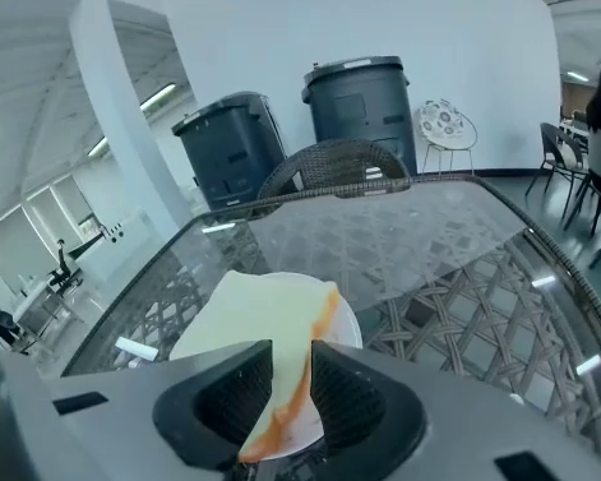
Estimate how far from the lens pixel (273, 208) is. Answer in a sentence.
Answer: In this image, the depth of pixel (273, 208) is roughly 37.7 cm.
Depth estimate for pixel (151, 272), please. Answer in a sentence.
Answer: The estimated depth of pixel (151, 272) from the camera is 29.6 cm.
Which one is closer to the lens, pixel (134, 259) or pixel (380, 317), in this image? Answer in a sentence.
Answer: Of the two, pixel (134, 259) and pixel (380, 317), the one nearest the camera is pixel (380, 317).
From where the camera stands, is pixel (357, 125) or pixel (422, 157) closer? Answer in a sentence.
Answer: Of pixel (422, 157) and pixel (357, 125), the one nearer the lens is pixel (357, 125).
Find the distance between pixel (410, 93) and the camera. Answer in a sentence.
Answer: Measured from the camera, pixel (410, 93) is 127.9 cm away.
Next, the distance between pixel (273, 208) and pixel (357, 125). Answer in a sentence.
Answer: The distance of pixel (273, 208) from pixel (357, 125) is about 84.1 cm.
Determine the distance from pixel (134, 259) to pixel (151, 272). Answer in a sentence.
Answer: In the real scene, pixel (134, 259) and pixel (151, 272) are separated by 399.5 cm, point to point.
